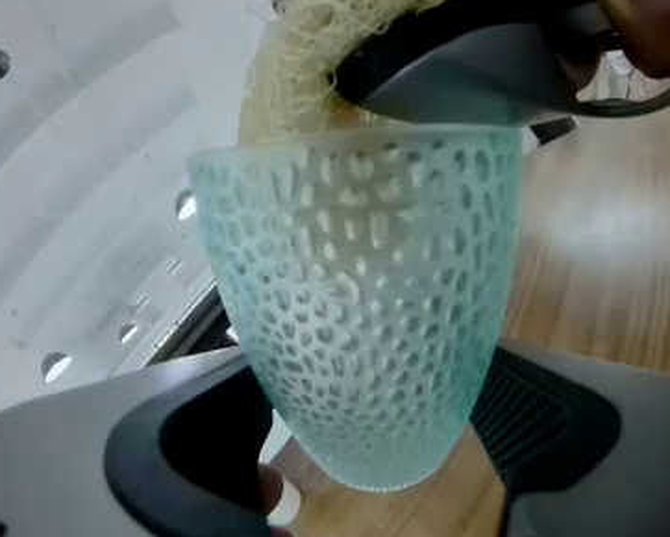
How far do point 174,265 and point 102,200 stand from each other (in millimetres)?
2066

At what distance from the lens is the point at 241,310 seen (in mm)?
82

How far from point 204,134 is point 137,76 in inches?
56.69

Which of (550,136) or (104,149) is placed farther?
(104,149)

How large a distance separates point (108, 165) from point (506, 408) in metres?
4.01

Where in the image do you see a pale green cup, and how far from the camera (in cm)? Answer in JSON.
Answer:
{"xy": [361, 297], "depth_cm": 6.6}

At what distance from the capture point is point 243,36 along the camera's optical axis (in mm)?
1855

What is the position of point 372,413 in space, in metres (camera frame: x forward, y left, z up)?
(0.087, -0.011, -0.047)

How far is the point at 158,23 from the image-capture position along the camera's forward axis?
1929mm

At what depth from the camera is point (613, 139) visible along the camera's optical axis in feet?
0.91

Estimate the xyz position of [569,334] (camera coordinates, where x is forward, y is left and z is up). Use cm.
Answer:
(21.9, -21.9, -7.3)

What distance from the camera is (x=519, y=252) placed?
1.152 ft

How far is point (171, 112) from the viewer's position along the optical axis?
295.2 cm

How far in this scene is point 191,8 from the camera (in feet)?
6.01

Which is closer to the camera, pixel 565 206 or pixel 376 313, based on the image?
pixel 376 313

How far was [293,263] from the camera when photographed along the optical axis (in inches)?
2.59

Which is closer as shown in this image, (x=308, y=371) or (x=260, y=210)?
(x=260, y=210)

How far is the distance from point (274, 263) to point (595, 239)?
0.36 meters
